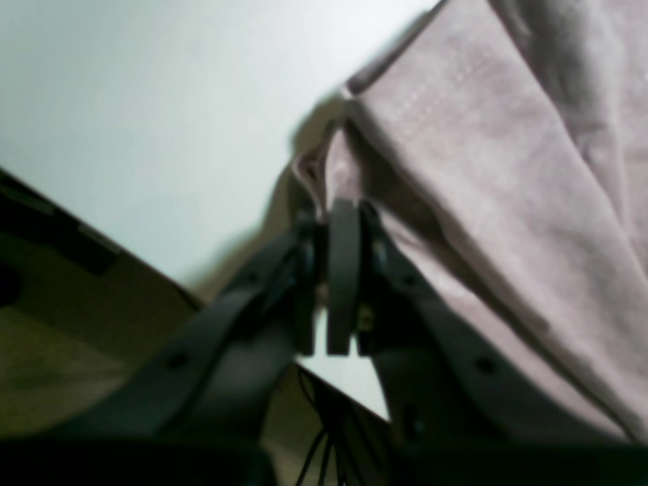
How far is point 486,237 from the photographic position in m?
0.136

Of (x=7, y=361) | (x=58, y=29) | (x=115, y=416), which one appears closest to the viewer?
(x=115, y=416)

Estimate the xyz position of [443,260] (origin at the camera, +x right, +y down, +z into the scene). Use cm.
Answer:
(4.4, 0.6, 13.5)

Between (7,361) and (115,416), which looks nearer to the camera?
(115,416)

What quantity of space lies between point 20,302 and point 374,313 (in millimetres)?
805

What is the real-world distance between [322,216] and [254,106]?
0.138 ft

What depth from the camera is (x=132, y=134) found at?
4.35 inches

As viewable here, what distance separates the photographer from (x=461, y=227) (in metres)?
0.131

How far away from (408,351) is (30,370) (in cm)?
85.8

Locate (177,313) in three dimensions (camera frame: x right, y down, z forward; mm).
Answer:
(-294, 142, 738)

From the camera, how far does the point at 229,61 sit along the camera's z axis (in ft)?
0.369

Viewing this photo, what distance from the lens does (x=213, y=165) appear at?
0.386 feet

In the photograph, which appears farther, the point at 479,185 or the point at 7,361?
the point at 7,361

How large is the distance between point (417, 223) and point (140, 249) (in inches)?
3.63

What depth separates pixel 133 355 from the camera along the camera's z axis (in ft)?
2.376

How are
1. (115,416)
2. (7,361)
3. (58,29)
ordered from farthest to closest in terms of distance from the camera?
(7,361) > (58,29) > (115,416)

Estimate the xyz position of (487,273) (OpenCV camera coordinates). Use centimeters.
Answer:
(6.3, 1.2, 14.0)

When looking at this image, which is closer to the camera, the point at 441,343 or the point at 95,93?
the point at 441,343

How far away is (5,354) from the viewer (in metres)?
0.672

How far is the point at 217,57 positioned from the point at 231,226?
0.170 ft

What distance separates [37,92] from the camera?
103 mm

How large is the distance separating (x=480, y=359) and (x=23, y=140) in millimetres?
129

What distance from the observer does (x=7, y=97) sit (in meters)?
0.102
